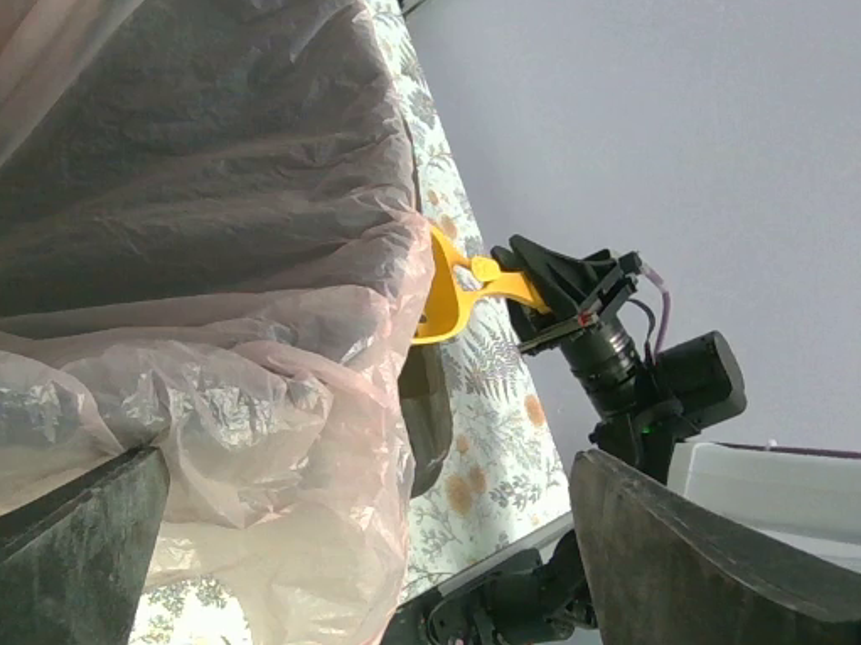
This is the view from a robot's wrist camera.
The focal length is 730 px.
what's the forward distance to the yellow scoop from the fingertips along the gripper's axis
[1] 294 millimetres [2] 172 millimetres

[1] 294 millimetres

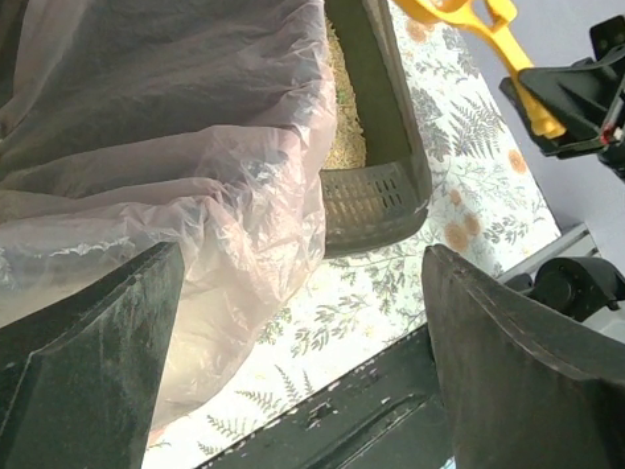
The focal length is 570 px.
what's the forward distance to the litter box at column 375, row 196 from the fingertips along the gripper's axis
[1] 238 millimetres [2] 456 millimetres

[1] 238 millimetres

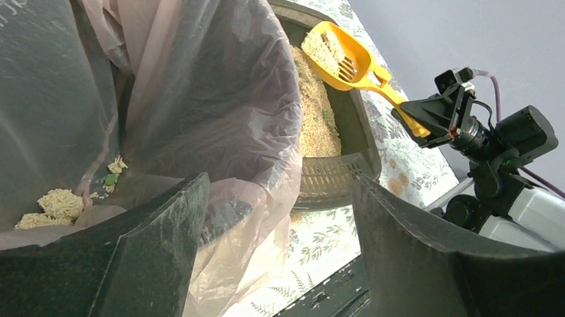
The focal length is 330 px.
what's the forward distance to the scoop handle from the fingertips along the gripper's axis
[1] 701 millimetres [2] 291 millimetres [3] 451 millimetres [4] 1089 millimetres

[2] 291 millimetres

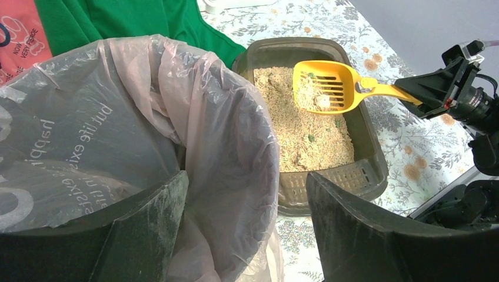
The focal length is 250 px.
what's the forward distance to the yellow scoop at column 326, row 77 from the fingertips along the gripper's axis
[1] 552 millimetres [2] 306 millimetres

[2] 306 millimetres

